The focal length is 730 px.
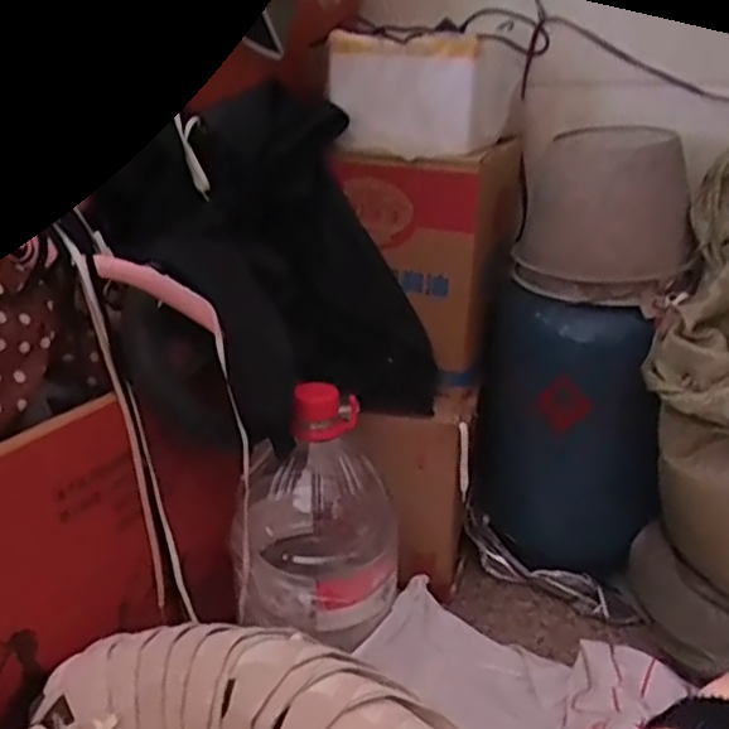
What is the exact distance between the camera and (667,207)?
946 millimetres

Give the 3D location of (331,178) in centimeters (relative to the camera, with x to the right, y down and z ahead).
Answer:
(-4.7, -26.1, 102.6)

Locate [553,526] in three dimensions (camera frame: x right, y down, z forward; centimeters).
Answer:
(31.5, 27.0, 122.1)

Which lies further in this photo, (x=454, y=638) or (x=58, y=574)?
(x=454, y=638)

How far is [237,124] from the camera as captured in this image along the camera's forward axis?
96.4cm

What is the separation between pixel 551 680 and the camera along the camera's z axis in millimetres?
1024

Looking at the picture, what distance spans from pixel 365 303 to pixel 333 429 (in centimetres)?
21.1

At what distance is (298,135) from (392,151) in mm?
133

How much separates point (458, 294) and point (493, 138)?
232 mm

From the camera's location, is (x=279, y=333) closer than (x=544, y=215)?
Yes

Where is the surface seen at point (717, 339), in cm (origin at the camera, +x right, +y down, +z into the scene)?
(41.4, -2.9, 85.8)

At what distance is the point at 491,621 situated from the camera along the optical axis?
1.172 meters

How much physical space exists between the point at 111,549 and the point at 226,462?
0.628 feet

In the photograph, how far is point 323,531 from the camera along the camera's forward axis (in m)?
0.941

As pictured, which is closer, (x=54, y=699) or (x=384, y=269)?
(x=54, y=699)

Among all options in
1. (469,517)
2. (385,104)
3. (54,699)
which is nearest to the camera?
(54,699)

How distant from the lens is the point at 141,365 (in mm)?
811

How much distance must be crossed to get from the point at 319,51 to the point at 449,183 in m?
0.257

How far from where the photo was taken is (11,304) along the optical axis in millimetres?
710

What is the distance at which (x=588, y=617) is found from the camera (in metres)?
1.169

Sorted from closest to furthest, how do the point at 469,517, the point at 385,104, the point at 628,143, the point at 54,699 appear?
the point at 54,699, the point at 628,143, the point at 385,104, the point at 469,517

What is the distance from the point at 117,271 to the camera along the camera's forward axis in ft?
2.555

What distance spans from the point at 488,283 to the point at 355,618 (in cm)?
51.8
